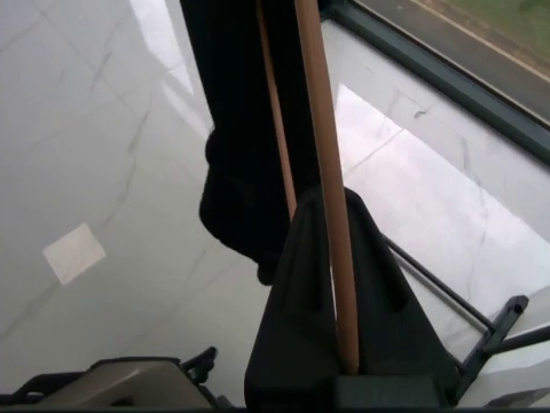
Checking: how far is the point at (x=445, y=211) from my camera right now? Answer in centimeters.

112 centimeters.

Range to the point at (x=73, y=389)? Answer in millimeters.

709 millimeters.

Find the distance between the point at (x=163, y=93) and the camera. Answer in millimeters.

1393 millimeters.

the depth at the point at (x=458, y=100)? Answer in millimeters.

1295 millimeters.

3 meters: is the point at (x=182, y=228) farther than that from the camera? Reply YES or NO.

NO.

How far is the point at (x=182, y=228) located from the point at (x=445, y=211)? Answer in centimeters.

81 centimeters.

